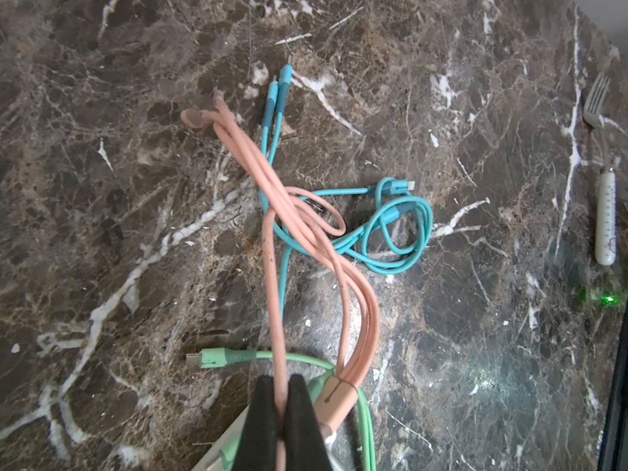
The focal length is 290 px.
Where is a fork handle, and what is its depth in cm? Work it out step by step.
Position in the image: (605, 217)
Edges: (605, 167), (605, 265)
Apparent span = 265 - 167 = 98 px
Real span ≈ 8.8 cm
Distance from the camera = focal length * real span / apparent span = 290 * 8.8 / 98 = 26.0 cm
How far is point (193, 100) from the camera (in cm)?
18.3
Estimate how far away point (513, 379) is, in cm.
22.7
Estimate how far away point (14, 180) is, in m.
0.151
